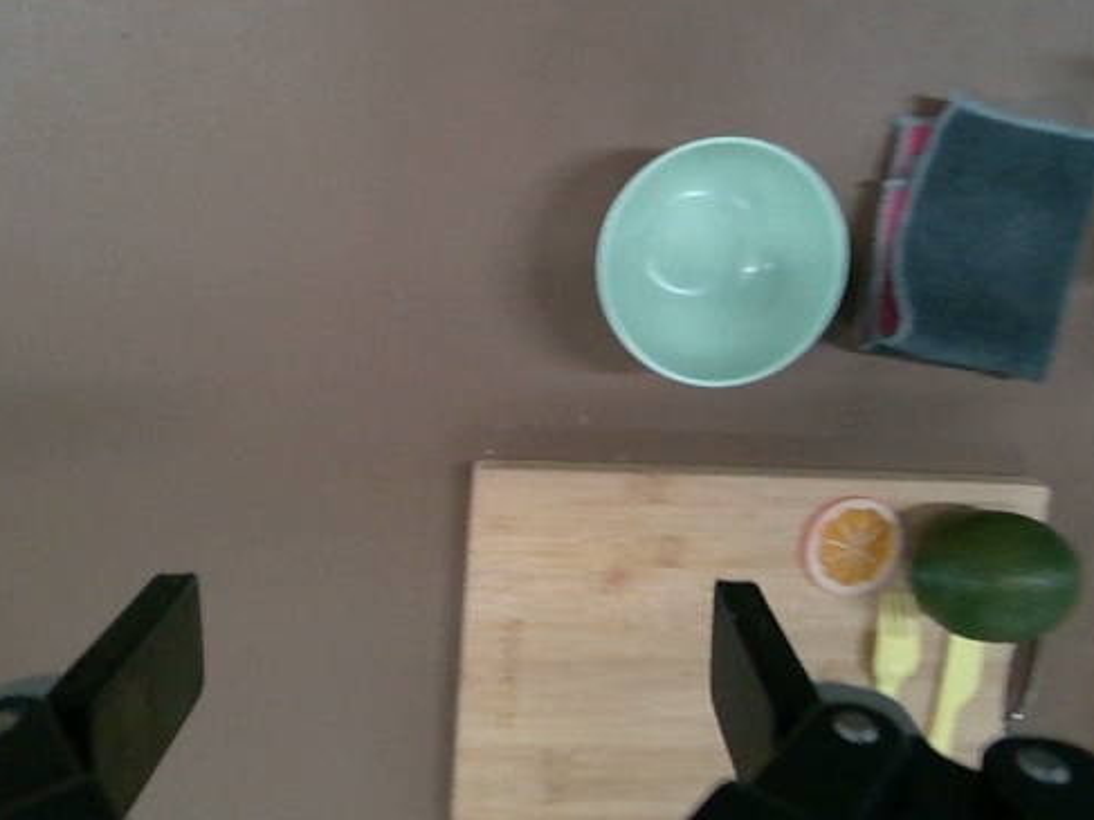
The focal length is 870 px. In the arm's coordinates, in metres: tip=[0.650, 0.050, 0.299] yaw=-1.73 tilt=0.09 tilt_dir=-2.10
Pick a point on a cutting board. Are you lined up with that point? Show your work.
Cutting board: pixel (594, 560)
Where the gripper would land: (450, 314)
Offset right in the image ≈ 0.075 m
Offset up in the image ≈ -0.137 m
Image right, in the arm's axes = (cos(yaw), sin(yaw)) = (cos(-1.73), sin(-1.73)) = (-0.159, -0.987)
Image up, in the arm's axes = (-sin(yaw), cos(yaw)) = (0.987, -0.159)
Move = offset right × image right + offset up × image up = 0.075 × (-0.159, -0.987) + (-0.137) × (0.987, -0.159) = (-0.147, -0.052) m
Target = tip + move = (0.650, 0.050) + (-0.147, -0.052) = (0.503, -0.002) m
Length of the move = √((-0.147)² + (-0.052)²) = 0.156 m
Lined up (within 0.02 m)? 0.156 ≥ 0.02, so no
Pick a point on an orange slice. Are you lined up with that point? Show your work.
Orange slice: pixel (854, 540)
Where the gripper would land: (450, 314)
Offset right in the image ≈ 0.222 m
Offset up in the image ≈ -0.132 m
Image right, in the arm's axes = (cos(yaw), sin(yaw)) = (cos(-1.73), sin(-1.73)) = (-0.159, -0.987)
Image up, in the arm's axes = (-sin(yaw), cos(yaw)) = (0.987, -0.159)
Move = offset right × image right + offset up × image up = 0.222 × (-0.159, -0.987) + (-0.132) × (0.987, -0.159) = (-0.166, -0.198) m
Target = tip + move = (0.650, 0.050) + (-0.166, -0.198) = (0.484, -0.148) m
Length of the move = √((-0.166)² + (-0.198)²) = 0.258 m
Lined up (within 0.02 m)? 0.258 ≥ 0.02, so no
